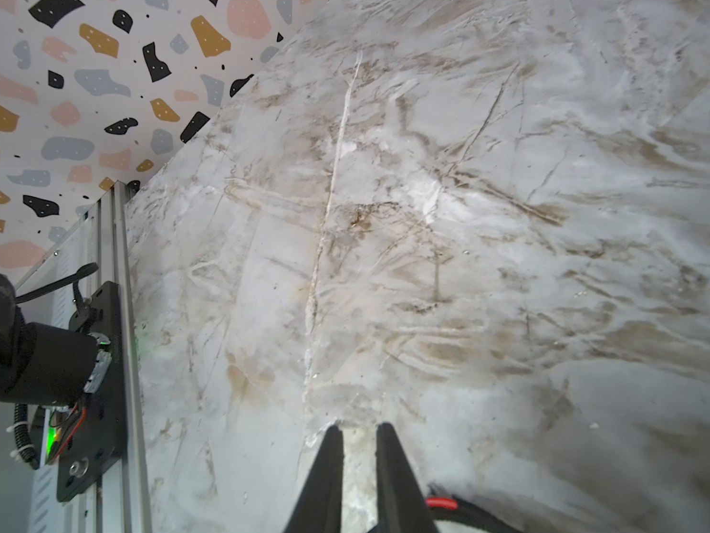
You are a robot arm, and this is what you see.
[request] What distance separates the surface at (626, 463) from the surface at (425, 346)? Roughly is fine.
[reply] 4 inches.
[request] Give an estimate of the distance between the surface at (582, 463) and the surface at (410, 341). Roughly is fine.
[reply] 4 inches.
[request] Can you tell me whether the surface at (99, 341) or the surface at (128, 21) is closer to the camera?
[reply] The surface at (99, 341).
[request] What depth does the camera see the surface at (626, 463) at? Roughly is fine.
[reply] 5 inches.
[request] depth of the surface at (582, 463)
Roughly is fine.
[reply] 6 inches.
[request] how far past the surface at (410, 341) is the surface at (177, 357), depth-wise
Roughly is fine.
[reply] 4 inches.
